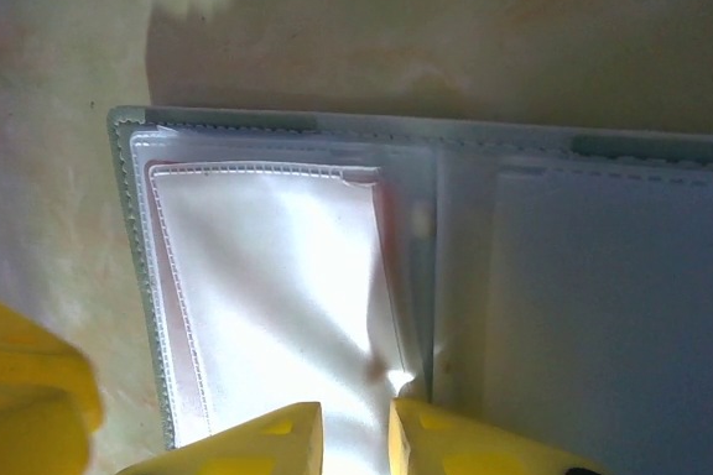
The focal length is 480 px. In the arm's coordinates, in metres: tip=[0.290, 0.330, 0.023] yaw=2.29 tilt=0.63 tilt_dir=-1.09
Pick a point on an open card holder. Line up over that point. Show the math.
Open card holder: pixel (593, 296)
Going straight down, the gripper lands at: (370, 411)
Offset right in the image: about 0.037 m
Offset up in the image: about 0.033 m
Image right, in the arm's axes = (cos(yaw), sin(yaw)) = (cos(2.29), sin(2.29)) = (-0.659, 0.752)
Image up, in the arm's axes = (-sin(yaw), cos(yaw)) = (-0.752, -0.659)
Move = offset right * image right + offset up * image up = 0.037 * (-0.659, 0.752) + 0.033 * (-0.752, -0.659) = (-0.049, 0.006) m
Target = tip + move = (0.290, 0.330) + (-0.049, 0.006) = (0.241, 0.336) m
Distance to move = sqrt((-0.049)^2 + 0.006^2) = 0.049 m
Lined up before the move (within 0.02 m)? 0.049 >= 0.02, so no
